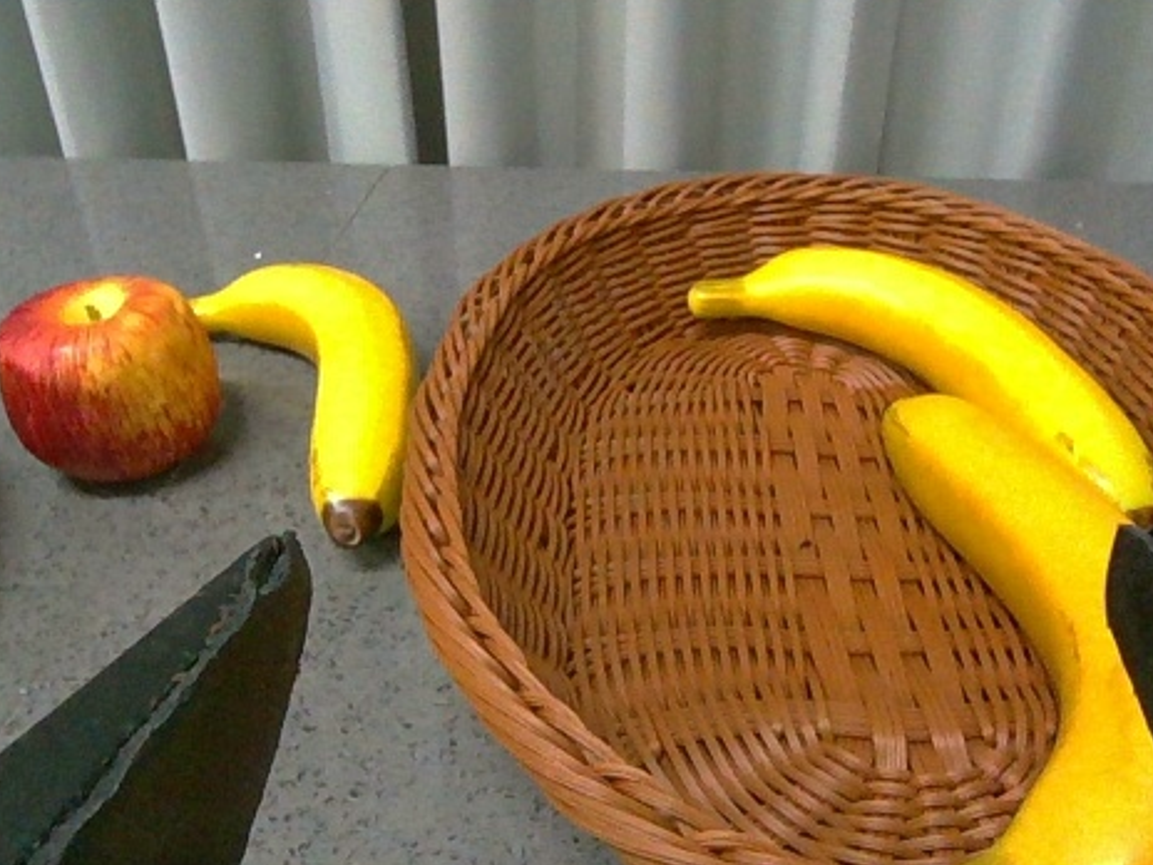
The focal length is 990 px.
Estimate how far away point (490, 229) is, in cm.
55.5
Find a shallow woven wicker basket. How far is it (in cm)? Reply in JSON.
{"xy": [687, 595], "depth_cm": 29.8}
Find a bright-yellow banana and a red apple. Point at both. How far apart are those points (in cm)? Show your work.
Bright-yellow banana: pixel (908, 309), depth ≈ 38.6 cm
Red apple: pixel (108, 376), depth ≈ 32.8 cm
Difference across the image ≈ 28.5 cm
Depth difference = 38.6 - 32.8 = 5.8 cm
Straight-line distance = √(difference across the image² + depth difference²) = √(28.5² + 5.8²) = 29.1 cm
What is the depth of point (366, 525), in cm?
31.4
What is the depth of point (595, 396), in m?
0.383
